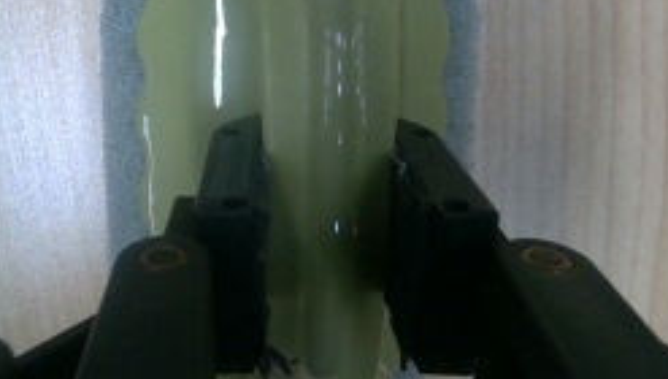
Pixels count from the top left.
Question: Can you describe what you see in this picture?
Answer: Two black gripper jaws are on either side of a raised, glossy green part, with a wavy-edged green shape behind it and pale wood around.

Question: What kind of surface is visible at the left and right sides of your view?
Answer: It is a pale, light-coloured surface with a wood grain.

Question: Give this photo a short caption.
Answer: Black gripper around glossy green object

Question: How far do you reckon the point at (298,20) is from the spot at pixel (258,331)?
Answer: about 4.5 cm

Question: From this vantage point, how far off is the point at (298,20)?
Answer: about 8.5 cm

